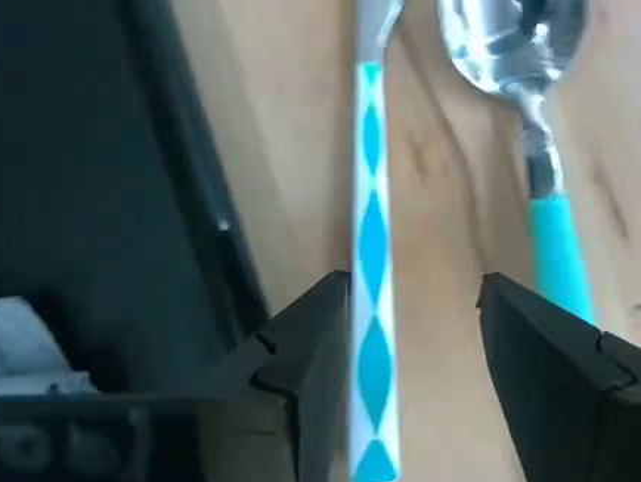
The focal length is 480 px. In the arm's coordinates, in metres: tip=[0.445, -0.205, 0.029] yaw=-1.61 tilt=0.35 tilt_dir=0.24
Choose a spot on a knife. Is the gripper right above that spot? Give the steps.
Knife: at (371, 204)
Going straight down, the gripper lands at: (425, 279)
Offset right in the picture ≈ -0.016 m
Offset up in the picture ≈ 0.021 m
Picture right, in the arm's axes = (cos(yaw), sin(yaw)) = (cos(-1.61), sin(-1.61)) = (-0.039, -0.999)
Picture up, in the arm's axes = (-sin(yaw), cos(yaw)) = (0.999, -0.039)
Move = offset right * picture right + offset up * picture up = -0.016 * (-0.039, -0.999) + 0.021 * (0.999, -0.039) = (0.022, 0.015) m
Target = tip + move = (0.445, -0.205) + (0.022, 0.015) = (0.467, -0.190) m
Length of the move = sqrt(0.022^2 + 0.015^2) = 0.027 m
Lined up (within 0.02 m)? 0.027 >= 0.02, so no
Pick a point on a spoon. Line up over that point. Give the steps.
Spoon: at (536, 86)
Going straight down, the gripper lands at: (425, 279)
Offset right in the picture ≈ 0.031 m
Offset up in the picture ≈ 0.055 m
Picture right, in the arm's axes = (cos(yaw), sin(yaw)) = (cos(-1.61), sin(-1.61)) = (-0.039, -0.999)
Picture up, in the arm's axes = (-sin(yaw), cos(yaw)) = (0.999, -0.039)
Move = offset right * picture right + offset up * picture up = 0.031 * (-0.039, -0.999) + 0.055 * (0.999, -0.039) = (0.054, -0.033) m
Target = tip + move = (0.445, -0.205) + (0.054, -0.033) = (0.499, -0.238) m
Length of the move = sqrt(0.054^2 + (-0.033)^2) = 0.063 m
Lined up before the move (within 0.02 m)? 0.063 >= 0.02, so no
